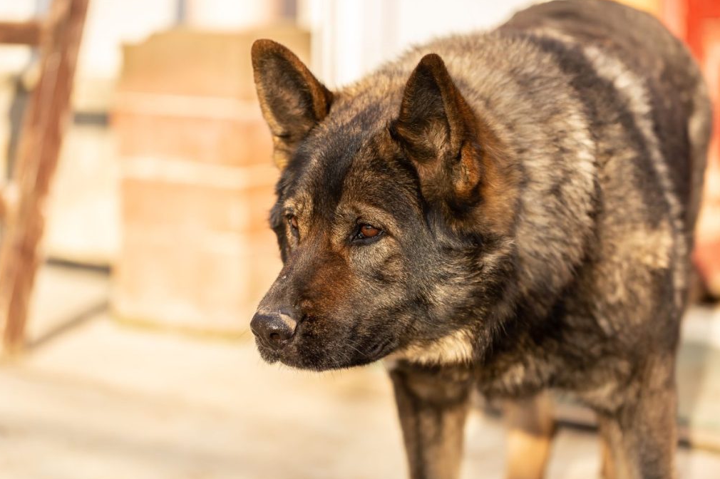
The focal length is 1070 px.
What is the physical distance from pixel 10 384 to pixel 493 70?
3.05 m

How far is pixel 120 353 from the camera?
5.63 metres

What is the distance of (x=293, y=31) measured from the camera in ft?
18.7

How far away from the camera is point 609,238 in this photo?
3.12 metres

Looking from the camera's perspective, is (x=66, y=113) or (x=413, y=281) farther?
(x=66, y=113)

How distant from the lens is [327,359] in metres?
2.90

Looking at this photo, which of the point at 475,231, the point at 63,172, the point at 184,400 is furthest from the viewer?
the point at 63,172

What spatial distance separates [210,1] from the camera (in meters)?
6.69

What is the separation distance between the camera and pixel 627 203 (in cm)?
316

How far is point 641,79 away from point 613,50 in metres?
0.15

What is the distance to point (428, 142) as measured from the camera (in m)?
2.87

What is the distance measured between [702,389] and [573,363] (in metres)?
1.92

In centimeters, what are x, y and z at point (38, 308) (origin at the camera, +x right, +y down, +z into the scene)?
(-189, 41, 630)

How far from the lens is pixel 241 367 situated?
544cm

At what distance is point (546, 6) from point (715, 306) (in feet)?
7.39

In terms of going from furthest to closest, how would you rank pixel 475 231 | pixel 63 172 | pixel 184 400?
1. pixel 63 172
2. pixel 184 400
3. pixel 475 231

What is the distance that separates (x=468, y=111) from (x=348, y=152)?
37 centimetres

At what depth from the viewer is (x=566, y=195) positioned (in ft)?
10.1

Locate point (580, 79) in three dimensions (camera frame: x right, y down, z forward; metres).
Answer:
(0.68, -0.49, 3.30)

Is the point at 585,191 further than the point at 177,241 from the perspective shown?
No

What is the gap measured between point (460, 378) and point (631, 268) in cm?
61

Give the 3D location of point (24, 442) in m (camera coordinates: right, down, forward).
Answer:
(-1.40, 0.85, 4.47)

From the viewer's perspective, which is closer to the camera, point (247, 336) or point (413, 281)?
point (413, 281)
